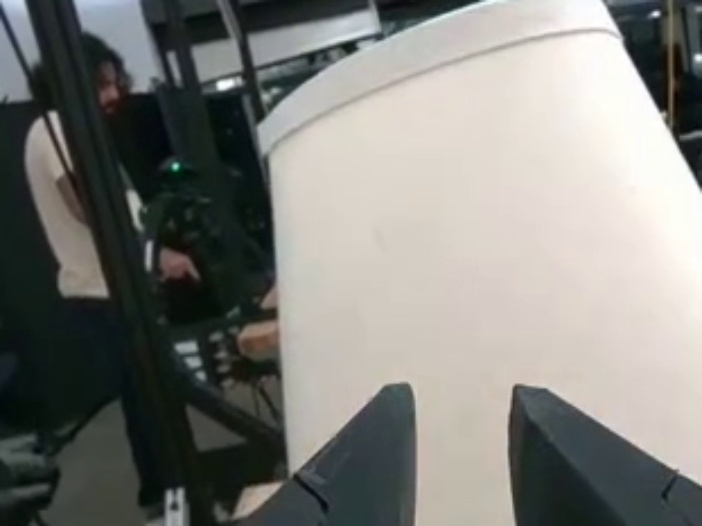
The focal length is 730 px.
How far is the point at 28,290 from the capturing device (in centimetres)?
375.7

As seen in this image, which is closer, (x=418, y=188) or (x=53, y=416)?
(x=418, y=188)

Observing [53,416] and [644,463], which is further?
[53,416]

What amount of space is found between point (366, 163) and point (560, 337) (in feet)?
0.30

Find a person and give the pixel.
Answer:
(75,217)

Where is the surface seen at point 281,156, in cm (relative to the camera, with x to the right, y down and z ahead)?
(-2.9, -4.5, 31.8)

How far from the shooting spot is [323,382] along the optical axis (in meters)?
0.30

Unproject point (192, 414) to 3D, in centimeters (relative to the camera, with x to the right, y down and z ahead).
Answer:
(-18.0, 17.4, 85.4)

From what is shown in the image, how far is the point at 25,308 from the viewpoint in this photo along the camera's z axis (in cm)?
373.5

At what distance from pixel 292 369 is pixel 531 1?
177 mm

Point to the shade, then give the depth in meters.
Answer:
[461,486], 0.254 meters

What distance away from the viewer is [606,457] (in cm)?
7.9

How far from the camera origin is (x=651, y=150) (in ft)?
0.88

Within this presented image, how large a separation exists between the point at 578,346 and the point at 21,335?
12.688ft

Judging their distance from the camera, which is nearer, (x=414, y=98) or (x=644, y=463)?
(x=644, y=463)

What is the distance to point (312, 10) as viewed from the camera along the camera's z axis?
193.60 inches

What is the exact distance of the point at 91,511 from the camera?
9.816 ft

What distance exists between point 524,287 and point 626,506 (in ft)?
0.60

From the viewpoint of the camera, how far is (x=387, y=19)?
4880 millimetres
